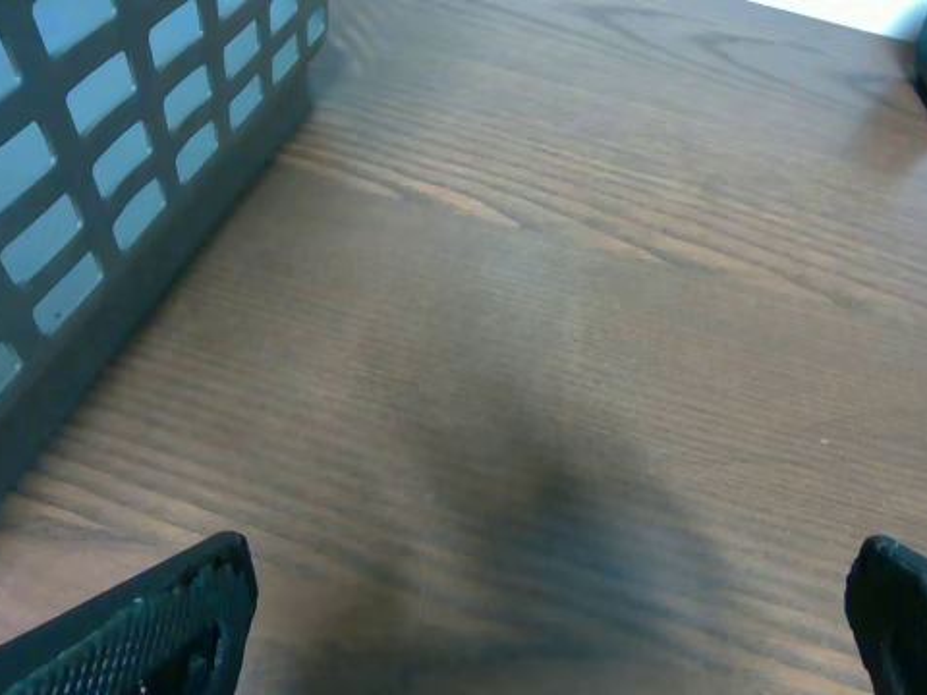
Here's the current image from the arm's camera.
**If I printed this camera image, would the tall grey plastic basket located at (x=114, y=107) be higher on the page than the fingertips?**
yes

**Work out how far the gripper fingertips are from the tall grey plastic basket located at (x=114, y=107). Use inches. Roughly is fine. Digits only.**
7

